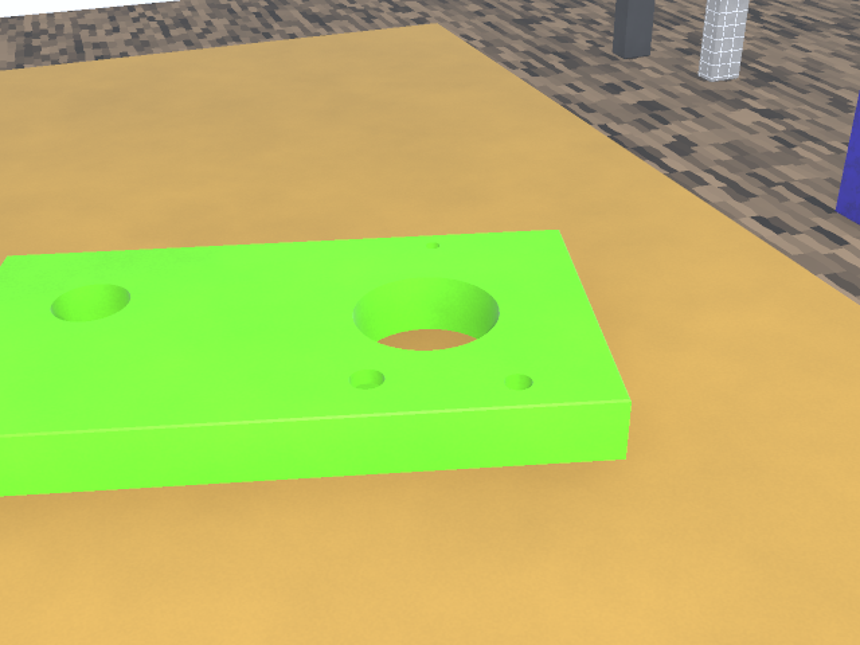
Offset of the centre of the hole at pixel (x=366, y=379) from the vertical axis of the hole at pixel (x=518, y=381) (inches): 1.5
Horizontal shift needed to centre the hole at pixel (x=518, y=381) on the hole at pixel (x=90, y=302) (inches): 4.9
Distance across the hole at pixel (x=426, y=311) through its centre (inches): 1.6
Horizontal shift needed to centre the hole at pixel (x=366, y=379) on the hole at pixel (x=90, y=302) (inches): 3.6
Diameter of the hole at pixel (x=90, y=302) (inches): 0.9
